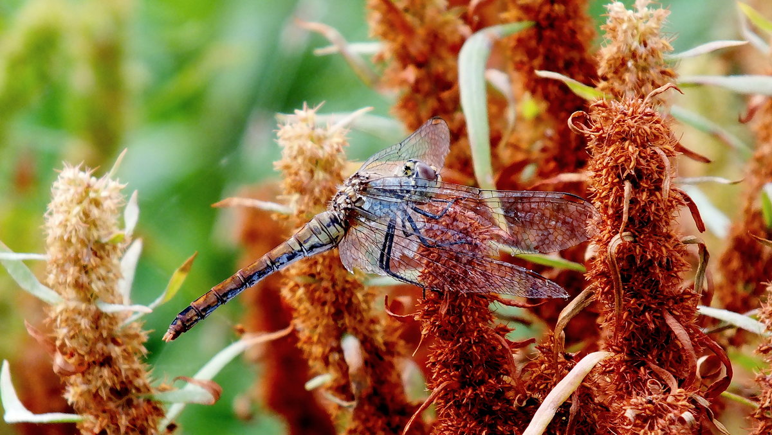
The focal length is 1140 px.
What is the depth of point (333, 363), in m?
0.14
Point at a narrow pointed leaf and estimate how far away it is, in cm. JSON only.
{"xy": [478, 94], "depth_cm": 14.4}
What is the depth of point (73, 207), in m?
0.13
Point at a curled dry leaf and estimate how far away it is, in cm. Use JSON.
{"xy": [684, 346], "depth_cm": 11.7}
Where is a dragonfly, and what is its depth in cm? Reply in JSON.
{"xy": [423, 231], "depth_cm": 13.6}
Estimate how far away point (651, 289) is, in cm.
11.9
